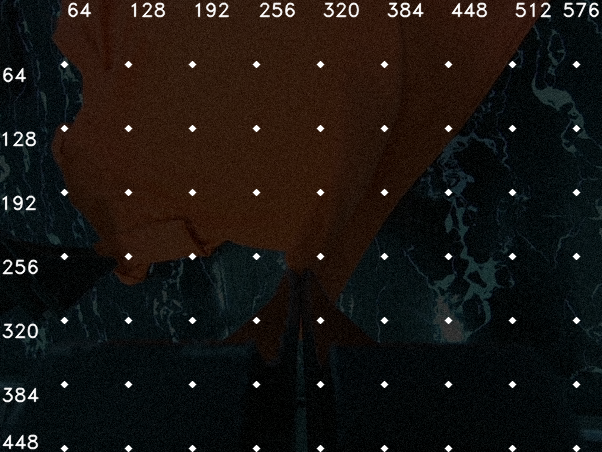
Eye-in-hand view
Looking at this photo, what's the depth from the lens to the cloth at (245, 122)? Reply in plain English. The cloth at (245, 122) sits 0.388 meters from the camera.
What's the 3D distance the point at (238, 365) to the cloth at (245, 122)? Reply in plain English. From the point at (238, 365) to the cloth at (245, 122) it is 0.379 meters.
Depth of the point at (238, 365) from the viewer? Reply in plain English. Judging by eye, the point at (238, 365) is 0.034 meters from the camera.
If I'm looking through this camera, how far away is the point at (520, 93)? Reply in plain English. In camera coordinates, the point at (520, 93) has a depth of 0.297 meters.
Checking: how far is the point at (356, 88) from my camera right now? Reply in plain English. The point at (356, 88) is at a depth of 0.314 meters.
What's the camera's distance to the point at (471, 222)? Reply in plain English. The camera is separated from the point at (471, 222) by 0.321 meters.
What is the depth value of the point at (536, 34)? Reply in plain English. Looking through the camera, the point at (536, 34) is about 0.289 meters away.
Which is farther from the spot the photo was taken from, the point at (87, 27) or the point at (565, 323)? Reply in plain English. When the point at (87, 27) and the point at (565, 323) are compared by camera distance, the farther is the point at (87, 27).
